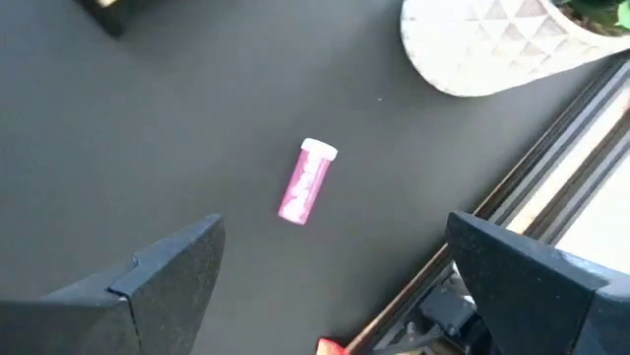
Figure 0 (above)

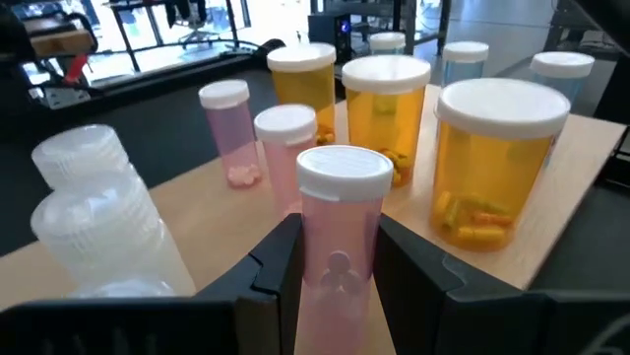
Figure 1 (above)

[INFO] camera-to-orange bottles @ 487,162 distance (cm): 13
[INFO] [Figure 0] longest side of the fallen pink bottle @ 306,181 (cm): 7
